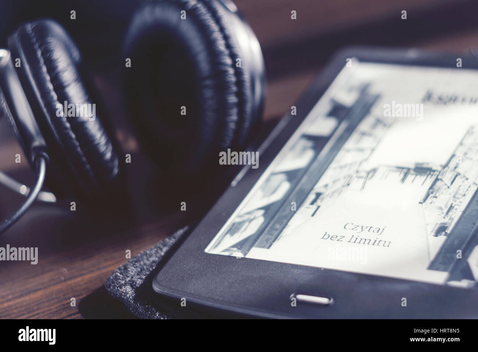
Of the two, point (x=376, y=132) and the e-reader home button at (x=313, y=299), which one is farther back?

Point (x=376, y=132).

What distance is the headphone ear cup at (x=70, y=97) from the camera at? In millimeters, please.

328 millimeters.

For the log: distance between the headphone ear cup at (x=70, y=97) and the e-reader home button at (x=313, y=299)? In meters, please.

0.135 meters.

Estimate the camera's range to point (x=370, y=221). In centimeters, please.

31.1 centimeters.

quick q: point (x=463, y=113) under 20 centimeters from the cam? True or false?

False.

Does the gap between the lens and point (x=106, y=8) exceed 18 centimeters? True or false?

True.

